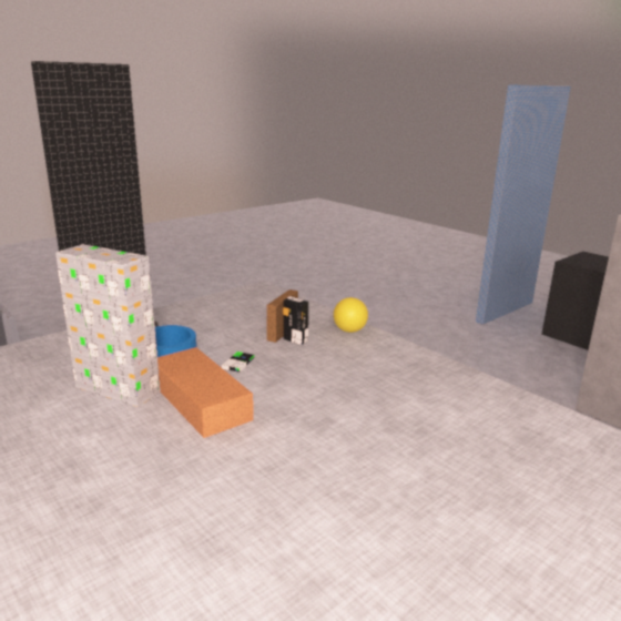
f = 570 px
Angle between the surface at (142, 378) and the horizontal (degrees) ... 90
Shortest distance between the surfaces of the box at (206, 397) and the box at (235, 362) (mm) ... 36
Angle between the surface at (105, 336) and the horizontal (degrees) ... 90
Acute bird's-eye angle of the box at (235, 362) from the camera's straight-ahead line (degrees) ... 19
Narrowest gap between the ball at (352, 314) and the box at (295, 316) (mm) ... 61
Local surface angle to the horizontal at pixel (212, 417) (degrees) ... 90
